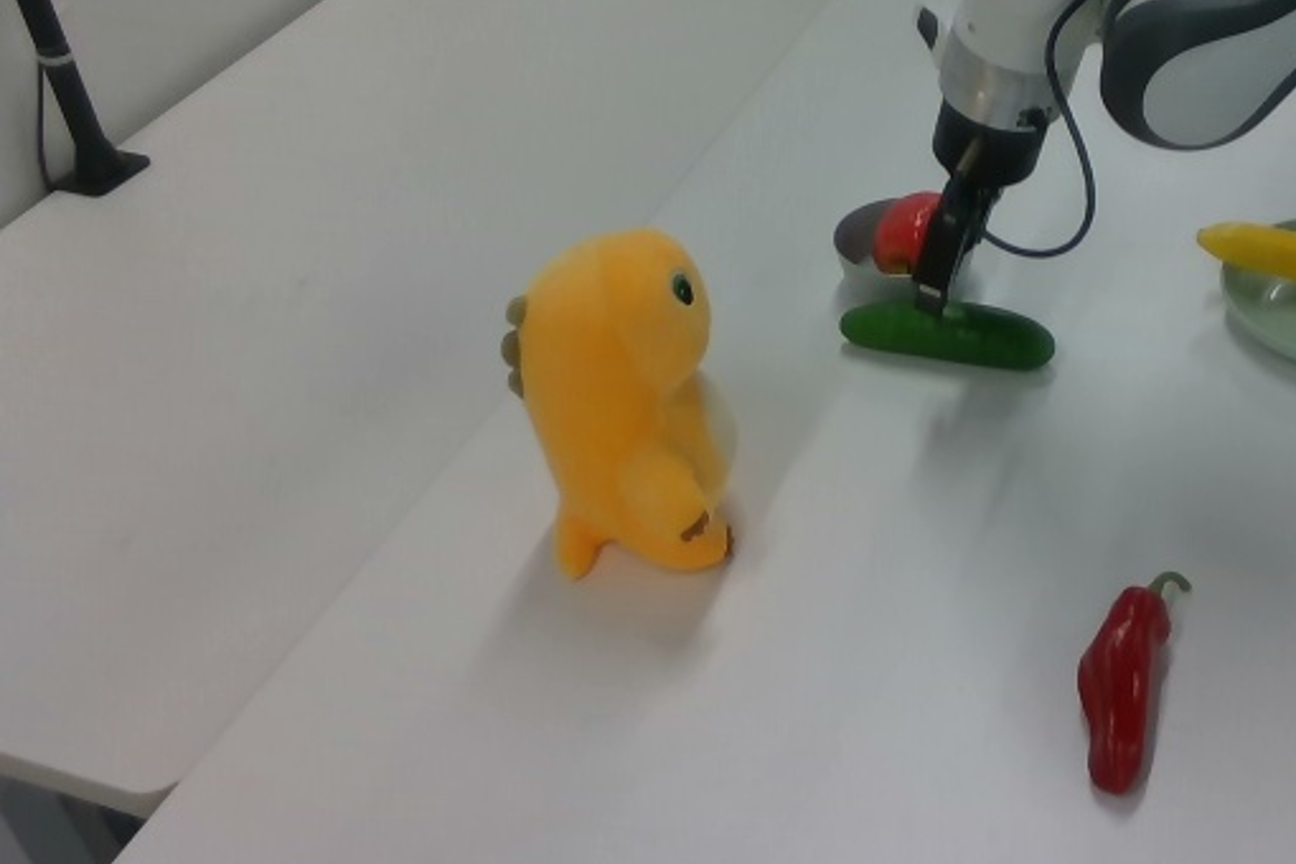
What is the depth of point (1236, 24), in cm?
86.0
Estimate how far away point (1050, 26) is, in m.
0.954
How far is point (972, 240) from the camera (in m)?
1.083
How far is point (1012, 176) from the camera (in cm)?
104.9
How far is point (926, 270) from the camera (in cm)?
107.4
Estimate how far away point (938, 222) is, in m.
1.044
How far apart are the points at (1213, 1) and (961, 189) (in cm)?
24.0
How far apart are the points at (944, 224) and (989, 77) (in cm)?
11.0
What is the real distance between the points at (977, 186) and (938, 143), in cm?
3.9
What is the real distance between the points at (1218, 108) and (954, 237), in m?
0.223
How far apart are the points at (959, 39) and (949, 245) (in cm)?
14.1
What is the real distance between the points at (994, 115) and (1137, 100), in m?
0.130
